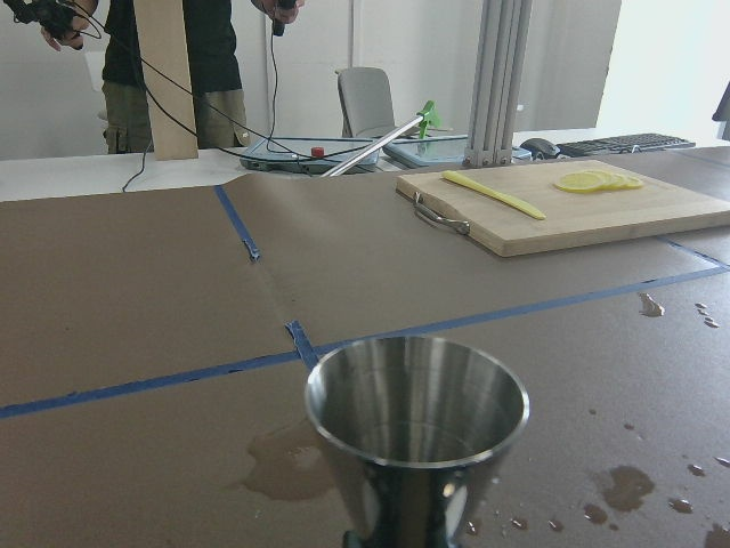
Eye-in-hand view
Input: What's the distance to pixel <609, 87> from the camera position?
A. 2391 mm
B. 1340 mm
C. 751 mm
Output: A.
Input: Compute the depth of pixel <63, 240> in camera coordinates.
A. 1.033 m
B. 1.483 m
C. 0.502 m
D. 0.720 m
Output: C.
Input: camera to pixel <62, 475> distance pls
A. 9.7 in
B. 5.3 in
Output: A.
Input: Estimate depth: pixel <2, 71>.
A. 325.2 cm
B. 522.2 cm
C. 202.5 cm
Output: C.
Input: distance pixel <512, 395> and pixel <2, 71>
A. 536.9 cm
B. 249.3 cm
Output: B.
